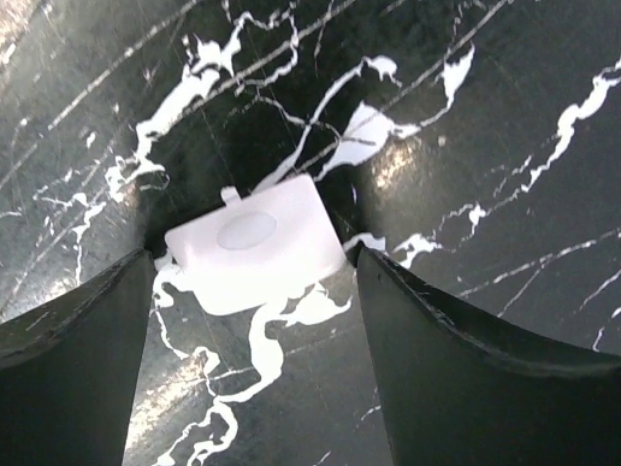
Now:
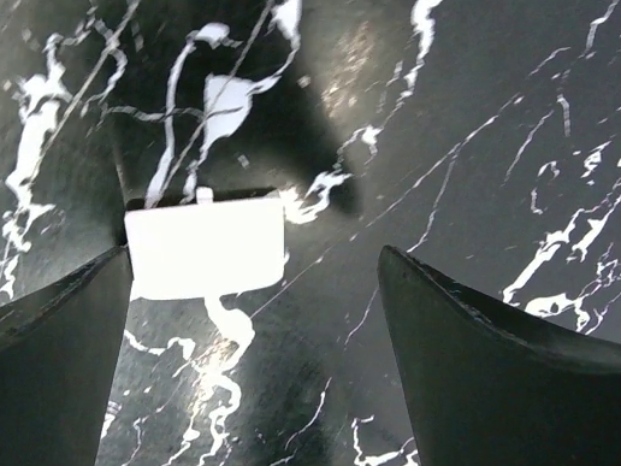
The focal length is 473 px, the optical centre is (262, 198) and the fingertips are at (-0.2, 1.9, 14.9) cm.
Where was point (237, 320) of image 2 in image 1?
[271, 352]
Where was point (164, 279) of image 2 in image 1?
[225, 283]
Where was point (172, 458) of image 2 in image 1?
out of view
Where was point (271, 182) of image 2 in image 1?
[368, 224]
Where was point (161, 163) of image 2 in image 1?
[281, 166]
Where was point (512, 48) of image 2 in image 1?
out of view
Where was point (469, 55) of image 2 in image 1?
[594, 175]
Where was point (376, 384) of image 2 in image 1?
out of view
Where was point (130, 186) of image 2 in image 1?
[242, 176]
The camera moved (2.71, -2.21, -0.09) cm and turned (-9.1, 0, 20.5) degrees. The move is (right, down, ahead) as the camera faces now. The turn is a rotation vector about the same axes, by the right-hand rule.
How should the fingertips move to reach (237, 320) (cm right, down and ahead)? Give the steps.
In image 1: (271, 352)
Lens distortion: small
With the camera's turn undone = (271, 352) rotated by (9.1, 0, -20.5) degrees = (309, 262)
Disparity in x = 309 - 237 = 72 px
Pixels from centre = 309 - 262 = 47 px
Depth = (focal length × move right - pixels from centre × move ahead) / disparity = (473 × 2.71 - 47 × (-0.09)) / 72 = (1281.83 - (-4.23)) / 72 = 1286.06 / 72 = 17.9 cm
Right of the camera = (x - centre x) × depth / focal length = (237 - 262) × 17.9 / 473 = -0.9 cm
Down from the camera = (y - centre y) × depth / focal length = (320 - 198) × 17.9 / 473 = 4.6 cm
From the fingertips = (right, down, depth) - fingertips = (-0.9, 4.6, 17.9) - (-0.2, 1.9, 14.9) = (-0.7, 2.7, 3.0) cm
Would the fingertips close on that exact spot? no
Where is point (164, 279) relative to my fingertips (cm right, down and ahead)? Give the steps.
In image 1: (225, 283)
Lens distortion: small
With the camera's turn undone = (225, 283) rotated by (9.1, 0, -20.5) degrees = (244, 216)
Disparity in x = 244 - 164 = 80 px
Pixels from centre = 244 - 262 = -18 px
Depth = (focal length × move right - pixels from centre × move ahead) / disparity = (473 × 2.71 - (-18) × (-0.09)) / 80 = (1281.83 - 1.62) / 80 = 1280.21 / 80 = 16.0 cm
Right of the camera = (x - centre x) × depth / focal length = (164 - 262) × 16.0 / 473 = -3.3 cm
Down from the camera = (y - centre y) × depth / focal length = (279 - 198) × 16.0 / 473 = 2.7 cm
From the fingertips = (right, down, depth) - fingertips = (-3.3, 2.7, 16.0) - (-0.2, 1.9, 14.9) = (-3.1, 0.8, 1.1) cm
Would the fingertips close on that exact spot? maybe
